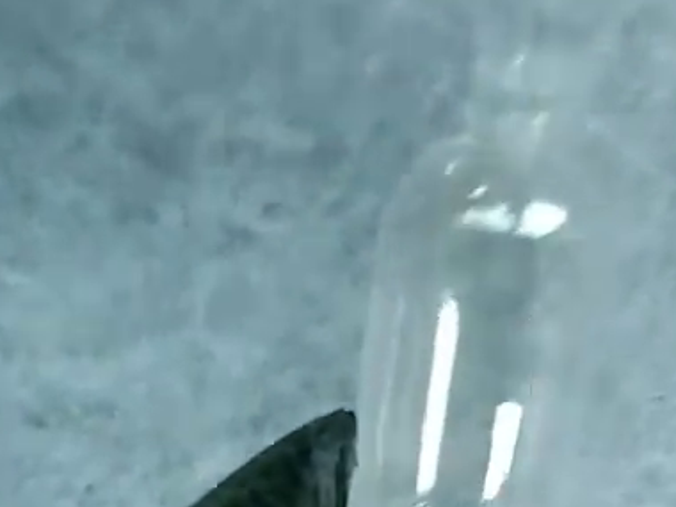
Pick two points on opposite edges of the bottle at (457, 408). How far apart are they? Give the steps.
Actual size ≈ 4.7 cm
Opposite edges: (359, 397), (578, 423)
Apparent size = √((578 − 359)² + (423 − 397)²) = 221 px
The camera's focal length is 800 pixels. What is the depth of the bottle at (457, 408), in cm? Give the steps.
Depth = focal length × actual size ÷ apparent size = 800 × 4.7 ÷ 221 = 17.0 cm
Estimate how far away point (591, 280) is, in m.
0.163
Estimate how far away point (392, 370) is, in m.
0.164
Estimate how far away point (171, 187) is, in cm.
15.0
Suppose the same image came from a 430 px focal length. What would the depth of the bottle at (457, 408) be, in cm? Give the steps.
Depth = focal length × actual size ÷ apparent size = 430 × 4.7 ÷ 221 = 9.1 cm
